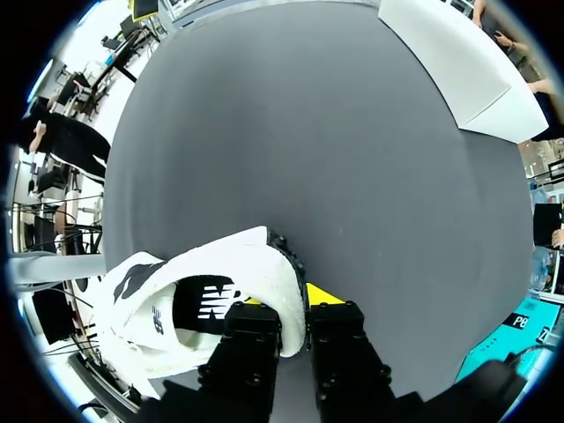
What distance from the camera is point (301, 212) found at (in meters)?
0.191

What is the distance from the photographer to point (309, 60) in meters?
0.208

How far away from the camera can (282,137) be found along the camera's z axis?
0.654 feet

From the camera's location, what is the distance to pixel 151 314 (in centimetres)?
8.5

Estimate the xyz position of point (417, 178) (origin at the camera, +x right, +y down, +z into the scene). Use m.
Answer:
(0.145, -0.046, 0.183)

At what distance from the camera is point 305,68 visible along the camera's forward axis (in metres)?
0.207

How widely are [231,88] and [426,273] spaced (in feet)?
1.188

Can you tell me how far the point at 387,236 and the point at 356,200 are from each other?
0.052 metres

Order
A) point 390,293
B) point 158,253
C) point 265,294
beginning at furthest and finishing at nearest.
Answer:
1. point 158,253
2. point 390,293
3. point 265,294

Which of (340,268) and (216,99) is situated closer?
(340,268)

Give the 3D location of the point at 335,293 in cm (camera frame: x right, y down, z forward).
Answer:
(4.2, 8.1, 18.2)

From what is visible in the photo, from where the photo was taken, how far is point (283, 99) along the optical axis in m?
0.204

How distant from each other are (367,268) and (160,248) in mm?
262

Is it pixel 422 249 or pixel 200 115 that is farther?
pixel 200 115

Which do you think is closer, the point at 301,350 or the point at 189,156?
the point at 301,350

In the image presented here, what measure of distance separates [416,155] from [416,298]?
0.574 feet

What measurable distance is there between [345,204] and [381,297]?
11.3 centimetres

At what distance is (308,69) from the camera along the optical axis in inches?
8.11

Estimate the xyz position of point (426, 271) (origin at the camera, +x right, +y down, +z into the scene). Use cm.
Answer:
(15.8, 6.6, 17.4)

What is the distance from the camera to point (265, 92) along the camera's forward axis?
207 mm

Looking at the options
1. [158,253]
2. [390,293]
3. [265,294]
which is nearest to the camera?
[265,294]

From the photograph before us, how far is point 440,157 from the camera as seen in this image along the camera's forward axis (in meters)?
0.182

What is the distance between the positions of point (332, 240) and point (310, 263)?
3.3cm
